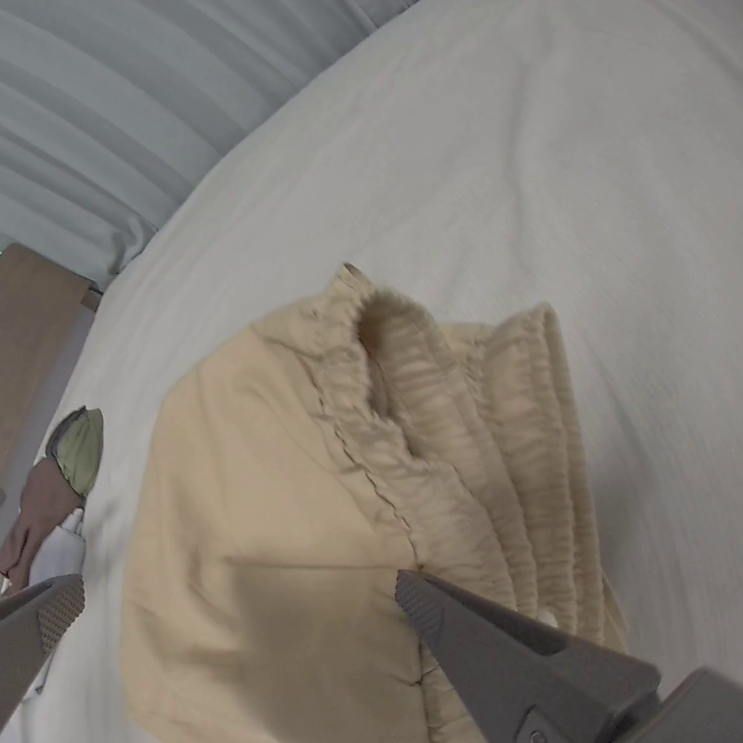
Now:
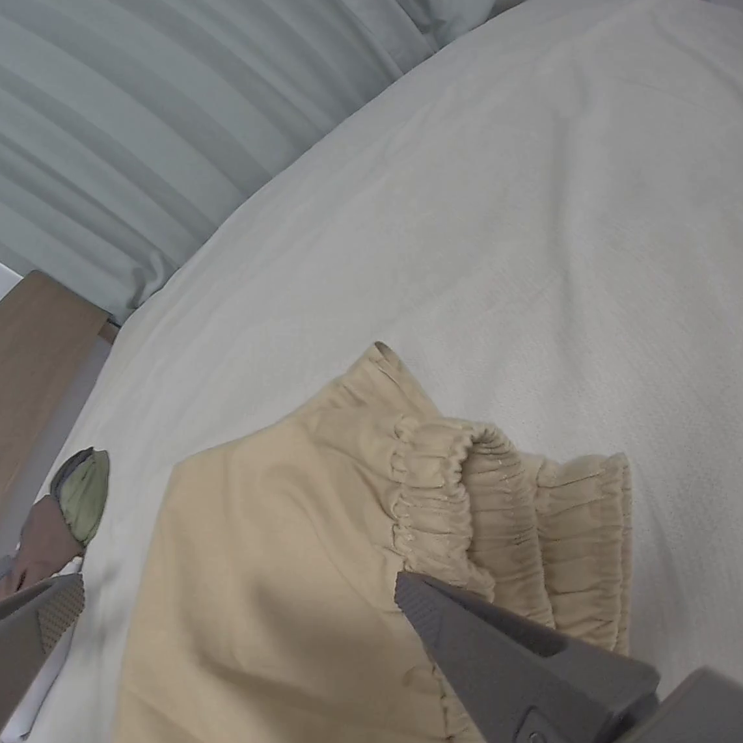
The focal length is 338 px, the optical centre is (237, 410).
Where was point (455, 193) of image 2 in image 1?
[421, 134]
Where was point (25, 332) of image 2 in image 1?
[8, 305]
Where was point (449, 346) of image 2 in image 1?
[413, 262]
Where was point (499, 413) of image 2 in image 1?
[458, 312]
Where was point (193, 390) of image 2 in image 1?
[180, 336]
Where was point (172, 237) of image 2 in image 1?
[150, 199]
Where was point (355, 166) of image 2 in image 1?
[329, 116]
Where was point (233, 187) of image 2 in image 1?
[209, 146]
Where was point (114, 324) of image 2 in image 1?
[97, 291]
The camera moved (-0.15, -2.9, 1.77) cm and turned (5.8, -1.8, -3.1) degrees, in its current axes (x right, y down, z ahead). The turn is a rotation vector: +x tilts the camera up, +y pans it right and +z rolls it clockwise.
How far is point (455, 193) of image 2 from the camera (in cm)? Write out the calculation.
Same point in image 1: (421, 134)
Lens distortion: too large to triangulate
Depth by eye ≈ 22.9 cm
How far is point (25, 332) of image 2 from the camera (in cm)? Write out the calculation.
Same point in image 1: (8, 305)
Lens distortion: too large to triangulate
Depth by eye ≈ 110.0 cm
